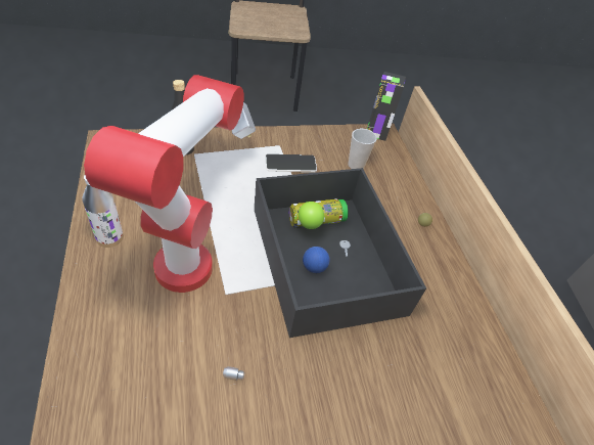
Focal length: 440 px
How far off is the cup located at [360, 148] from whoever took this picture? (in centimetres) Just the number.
134.1
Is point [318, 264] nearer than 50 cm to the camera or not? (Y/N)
N
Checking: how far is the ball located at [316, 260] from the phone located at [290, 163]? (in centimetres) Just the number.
42.0
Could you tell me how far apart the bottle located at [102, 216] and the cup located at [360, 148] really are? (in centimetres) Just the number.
74.7
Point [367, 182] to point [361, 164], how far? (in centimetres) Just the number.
21.0
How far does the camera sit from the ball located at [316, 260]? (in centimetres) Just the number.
107.2
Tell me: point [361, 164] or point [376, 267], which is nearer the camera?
point [376, 267]
